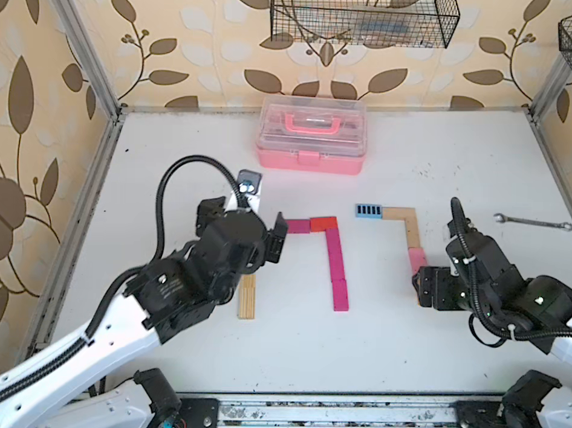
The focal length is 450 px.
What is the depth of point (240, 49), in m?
1.114
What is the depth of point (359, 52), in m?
1.120
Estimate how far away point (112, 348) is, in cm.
46.2
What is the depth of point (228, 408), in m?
0.774
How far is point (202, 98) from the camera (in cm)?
124.4
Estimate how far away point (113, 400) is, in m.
0.603
